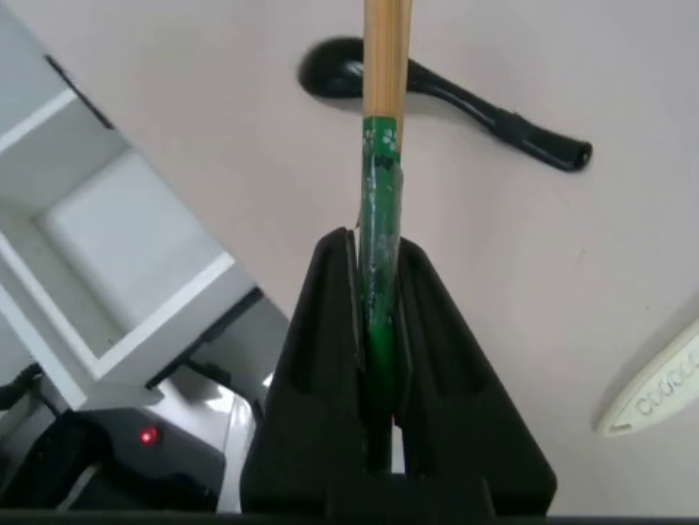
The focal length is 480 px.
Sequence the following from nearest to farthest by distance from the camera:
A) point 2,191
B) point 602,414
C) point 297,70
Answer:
point 602,414 < point 297,70 < point 2,191

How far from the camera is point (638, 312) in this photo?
25.5 cm

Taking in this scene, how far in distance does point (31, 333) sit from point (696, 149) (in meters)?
0.600

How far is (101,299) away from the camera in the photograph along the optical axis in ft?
2.223

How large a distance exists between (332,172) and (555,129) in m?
0.135

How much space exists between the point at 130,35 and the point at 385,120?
292 mm

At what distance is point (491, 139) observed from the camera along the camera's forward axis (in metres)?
0.278

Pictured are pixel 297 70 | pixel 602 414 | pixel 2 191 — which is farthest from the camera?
pixel 2 191

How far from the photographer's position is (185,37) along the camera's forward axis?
1.080ft

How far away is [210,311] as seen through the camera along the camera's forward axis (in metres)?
0.620

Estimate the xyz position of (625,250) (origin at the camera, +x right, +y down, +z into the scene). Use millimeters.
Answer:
(149, -7, 262)

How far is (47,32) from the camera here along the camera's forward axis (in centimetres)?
31.9

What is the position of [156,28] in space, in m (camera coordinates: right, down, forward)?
(-0.136, -0.165, 0.329)

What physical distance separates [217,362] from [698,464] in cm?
89.6

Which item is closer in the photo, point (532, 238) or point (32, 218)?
point (532, 238)

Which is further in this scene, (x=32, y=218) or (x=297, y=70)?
(x=32, y=218)

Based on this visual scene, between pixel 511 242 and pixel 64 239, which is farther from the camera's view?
pixel 64 239

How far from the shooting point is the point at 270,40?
33.6 centimetres

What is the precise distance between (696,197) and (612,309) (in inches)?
3.20

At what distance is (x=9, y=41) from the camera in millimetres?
1209

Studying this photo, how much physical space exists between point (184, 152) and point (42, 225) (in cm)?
53.2

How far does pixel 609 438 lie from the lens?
0.813ft

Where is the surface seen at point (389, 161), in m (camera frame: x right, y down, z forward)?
(0.009, -0.024, 0.115)
